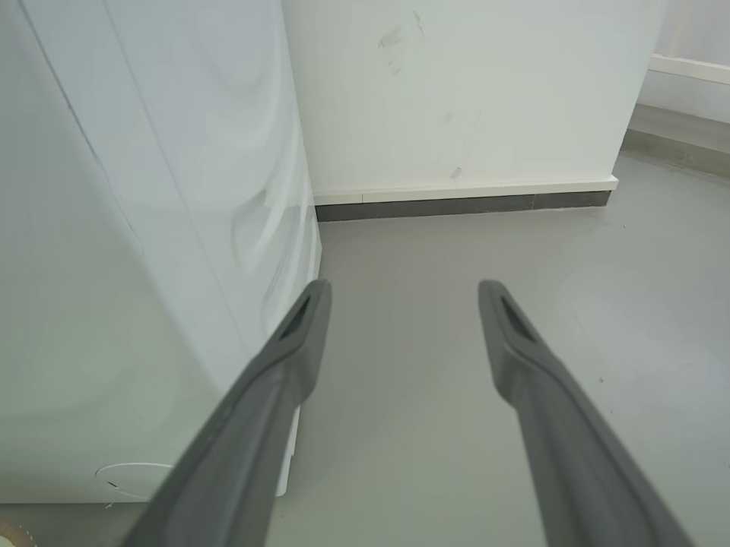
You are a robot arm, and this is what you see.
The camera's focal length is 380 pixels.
How far off is the white wall near (461,92) from whoever took this picture in millimetres? Tell me briefly.
The depth is 702 mm.
Is the spot at pixel (52,504) nearer the camera than the spot at pixel (17,270) is? Reply YES or NO.
NO
ok so the spot at pixel (458,297) and the spot at pixel (458,428), which one is further away from the camera in this shot
Tell me briefly.
The spot at pixel (458,297) is further.
How far away from the viewer does the spot at pixel (664,30) sit in millimetres? Tell me briefly.
I'd estimate 1035 mm.
Please report the distance between the lens and the spot at pixel (679,154). Use millimetres. Tell me briefly.
Close to 1016 mm.
What is the distance between the camera and the spot at pixel (566,72) in millimetres? Tell me briefly.
Its depth is about 677 mm.
